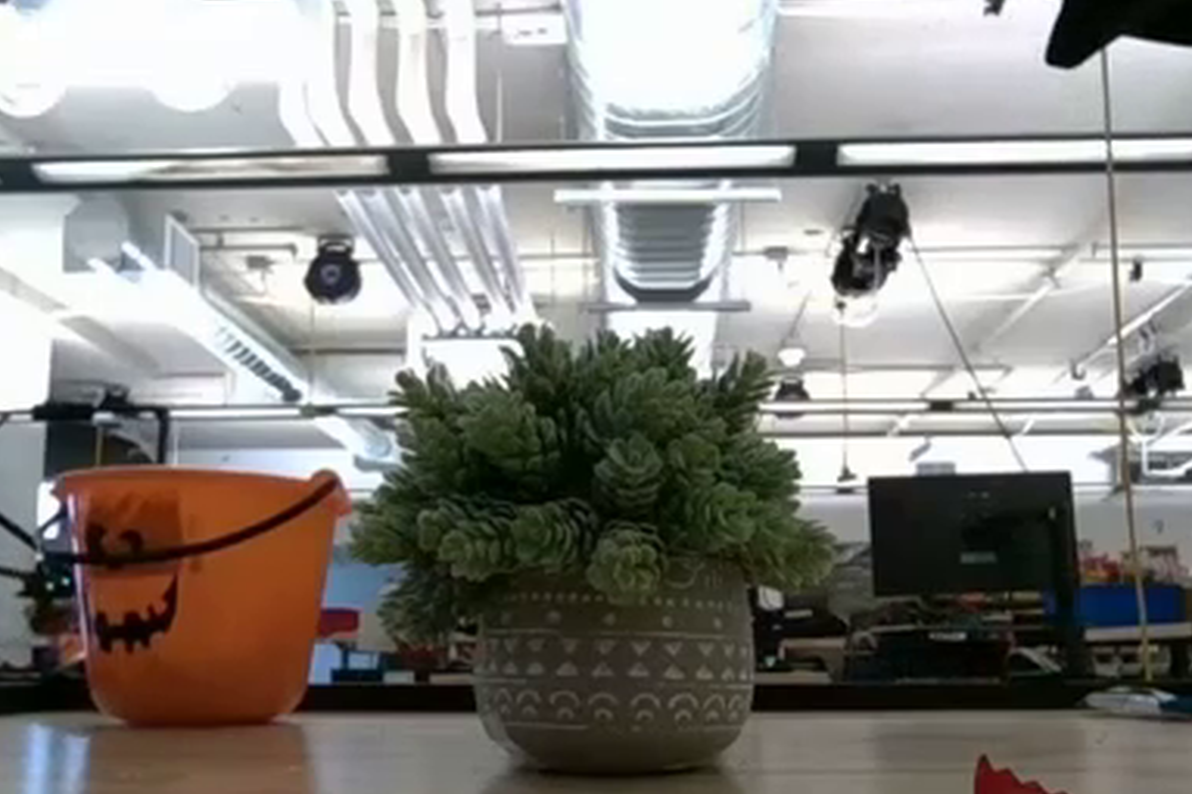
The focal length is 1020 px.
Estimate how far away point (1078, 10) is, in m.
0.36
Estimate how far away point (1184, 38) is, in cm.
42.1
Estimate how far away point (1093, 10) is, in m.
0.36
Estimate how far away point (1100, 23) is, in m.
0.36
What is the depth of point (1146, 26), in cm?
42.6
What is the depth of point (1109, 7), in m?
0.36
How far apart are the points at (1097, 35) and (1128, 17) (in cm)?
1.5
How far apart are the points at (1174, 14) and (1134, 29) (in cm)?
1.7
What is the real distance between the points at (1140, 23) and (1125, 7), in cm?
8.7
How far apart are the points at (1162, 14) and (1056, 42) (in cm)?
10.7
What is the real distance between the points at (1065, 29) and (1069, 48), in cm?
0.8
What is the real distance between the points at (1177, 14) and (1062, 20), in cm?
10.4
